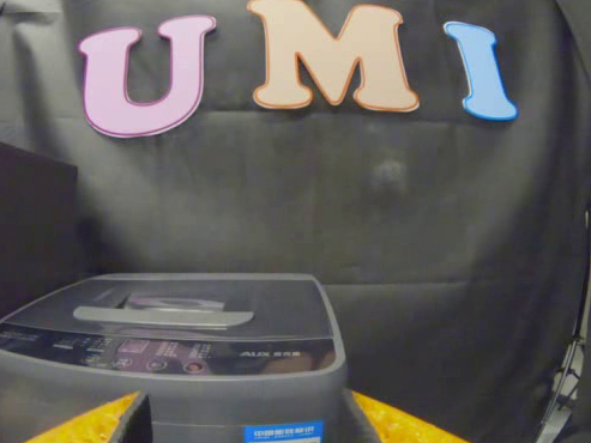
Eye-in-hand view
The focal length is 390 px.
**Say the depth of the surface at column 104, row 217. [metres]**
0.711 m.

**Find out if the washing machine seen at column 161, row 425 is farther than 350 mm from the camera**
No.

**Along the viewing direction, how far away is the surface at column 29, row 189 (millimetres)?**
435 mm.

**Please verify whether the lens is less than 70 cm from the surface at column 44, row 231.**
Yes.

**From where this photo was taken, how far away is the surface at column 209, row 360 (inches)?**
12.3 in.

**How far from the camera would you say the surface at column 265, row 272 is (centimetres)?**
73.5 cm.

